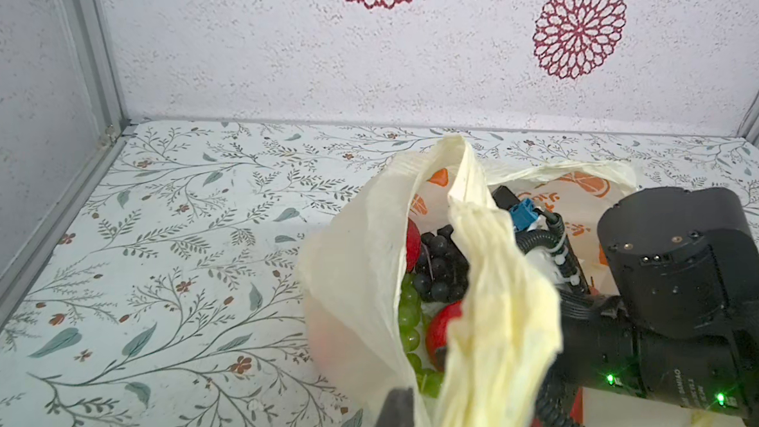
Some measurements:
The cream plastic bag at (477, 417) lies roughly 2 cm from the fingertips.
